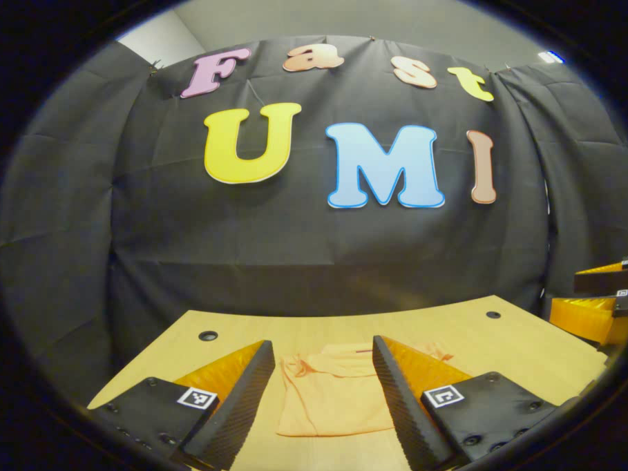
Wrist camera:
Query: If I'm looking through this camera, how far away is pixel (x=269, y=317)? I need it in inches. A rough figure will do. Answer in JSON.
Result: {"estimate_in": 26}
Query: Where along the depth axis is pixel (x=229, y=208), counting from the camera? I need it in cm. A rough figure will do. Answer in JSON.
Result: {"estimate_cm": 68}
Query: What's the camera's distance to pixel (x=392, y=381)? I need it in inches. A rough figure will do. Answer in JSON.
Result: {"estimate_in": 3}
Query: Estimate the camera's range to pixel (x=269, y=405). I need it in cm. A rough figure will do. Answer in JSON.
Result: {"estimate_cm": 29}
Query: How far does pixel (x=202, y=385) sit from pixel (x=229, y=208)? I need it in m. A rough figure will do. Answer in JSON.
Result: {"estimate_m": 0.67}
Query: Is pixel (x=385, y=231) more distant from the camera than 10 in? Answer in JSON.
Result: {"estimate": true}
